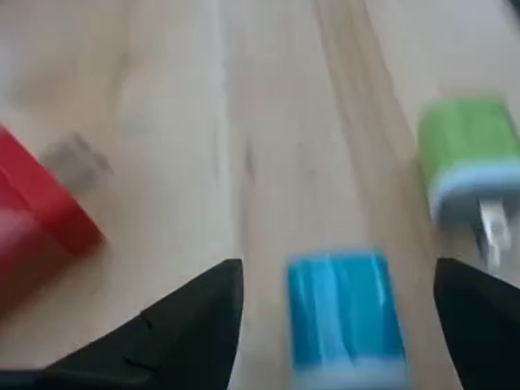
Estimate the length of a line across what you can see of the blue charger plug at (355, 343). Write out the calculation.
Actual size ≈ 2.7 cm
Edge pixels: (290, 348), (402, 340)
Size in the image = √((402 − 290)² + (348 − 340)²) = 112 px
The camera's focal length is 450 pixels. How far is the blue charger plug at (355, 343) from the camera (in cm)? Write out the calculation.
Distance from the camera = focal length × actual size / size in the image = 450 × 2.7 / 112 = 10.8 cm
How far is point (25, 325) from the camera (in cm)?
13.3
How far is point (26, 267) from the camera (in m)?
0.126
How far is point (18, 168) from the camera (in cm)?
13.1
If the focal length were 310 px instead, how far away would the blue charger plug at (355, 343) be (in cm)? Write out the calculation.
Distance from the camera = focal length × actual size / size in the image = 310 × 2.7 / 112 = 7.5 cm
